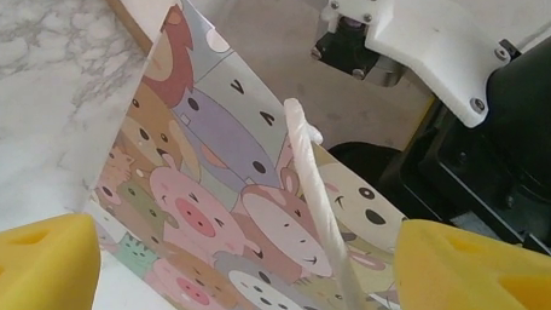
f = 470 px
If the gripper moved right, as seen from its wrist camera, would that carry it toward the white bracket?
yes
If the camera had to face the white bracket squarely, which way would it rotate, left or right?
right
